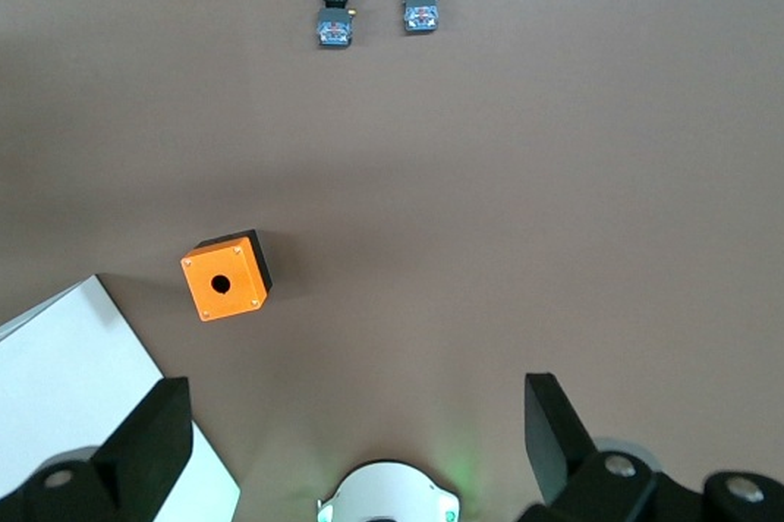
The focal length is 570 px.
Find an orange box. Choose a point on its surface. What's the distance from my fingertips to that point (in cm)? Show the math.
Where the fingertips would meet: pixel (358, 384), depth ≈ 16.4 cm
Orange box: pixel (224, 270), depth ≈ 63.3 cm
Ahead = object depth - fingertip depth = 63.3 - 16.4 = 46.9 cm
Right of the fingertips ≈ -18.0 cm
Down from the fingertips ≈ 4.4 cm
Straight-line distance = sqrt(ahead^2 + right^2 + down^2) = sqrt(46.9^2 + (-18.0)^2 + 4.4^2) = 50.4 cm
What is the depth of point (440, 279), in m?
0.699
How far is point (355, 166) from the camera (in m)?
0.671
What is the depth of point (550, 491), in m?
0.130
